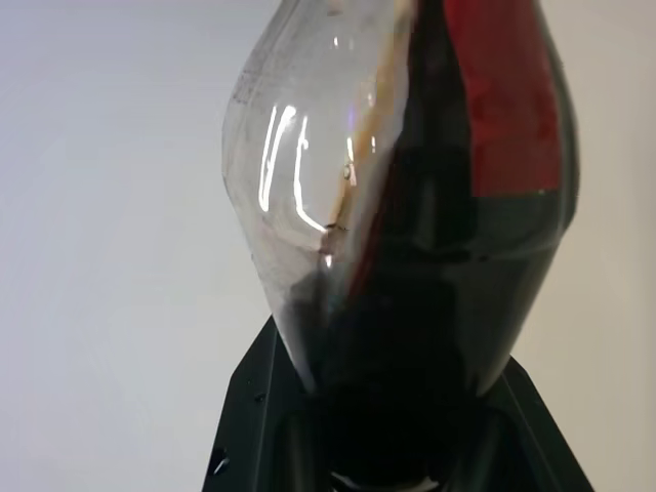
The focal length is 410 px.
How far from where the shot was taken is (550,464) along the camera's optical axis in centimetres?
6.1

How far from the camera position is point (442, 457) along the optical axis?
0.07 m

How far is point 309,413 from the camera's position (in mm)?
64

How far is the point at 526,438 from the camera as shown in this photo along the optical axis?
63 mm

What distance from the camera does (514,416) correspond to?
6.6cm

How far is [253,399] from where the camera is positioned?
6.5cm

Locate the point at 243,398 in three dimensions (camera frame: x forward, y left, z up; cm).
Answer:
(6.5, 1.4, -2.4)

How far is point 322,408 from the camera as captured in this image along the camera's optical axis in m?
0.06

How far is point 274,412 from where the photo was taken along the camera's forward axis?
63 millimetres

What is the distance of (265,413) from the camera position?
6.3cm
